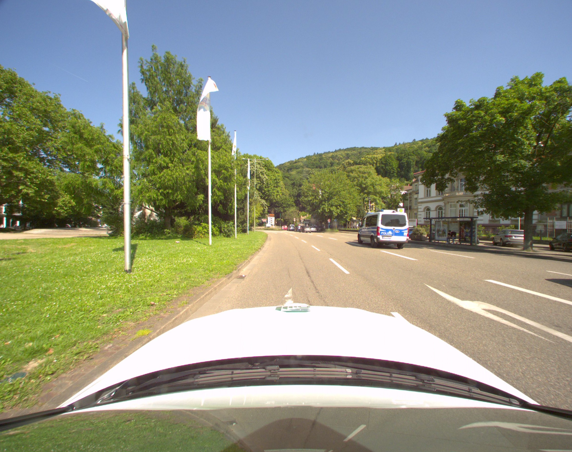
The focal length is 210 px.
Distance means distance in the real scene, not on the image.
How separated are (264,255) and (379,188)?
192 ft

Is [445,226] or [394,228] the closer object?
[394,228]

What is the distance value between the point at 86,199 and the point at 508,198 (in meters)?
30.8

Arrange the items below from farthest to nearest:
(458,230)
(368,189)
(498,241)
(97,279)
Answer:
(368,189) > (498,241) > (458,230) > (97,279)

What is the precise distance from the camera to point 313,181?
50.6 meters

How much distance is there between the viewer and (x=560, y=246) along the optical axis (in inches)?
654

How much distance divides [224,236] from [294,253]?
11.0 metres

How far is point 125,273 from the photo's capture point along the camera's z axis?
5602 mm

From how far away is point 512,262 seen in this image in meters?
8.98

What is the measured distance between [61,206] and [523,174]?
45.1 meters

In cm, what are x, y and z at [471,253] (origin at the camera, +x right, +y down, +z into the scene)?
(1001, 159, 1180)

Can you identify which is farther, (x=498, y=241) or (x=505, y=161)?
(x=498, y=241)

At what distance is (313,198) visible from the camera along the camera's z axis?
50042mm

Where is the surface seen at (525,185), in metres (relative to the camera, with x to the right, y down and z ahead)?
(15.64, -2.54, 14.20)

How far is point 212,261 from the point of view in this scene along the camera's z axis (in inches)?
304

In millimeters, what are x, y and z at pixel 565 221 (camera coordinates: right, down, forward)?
(26513, -272, 20617)

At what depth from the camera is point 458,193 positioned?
33022 mm

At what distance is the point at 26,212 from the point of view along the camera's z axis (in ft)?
139

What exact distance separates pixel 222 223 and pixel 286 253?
35.3 feet

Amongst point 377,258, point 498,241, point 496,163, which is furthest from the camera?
point 498,241

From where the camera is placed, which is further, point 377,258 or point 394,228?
point 394,228

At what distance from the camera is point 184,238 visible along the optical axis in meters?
17.9

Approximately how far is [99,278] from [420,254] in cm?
1253
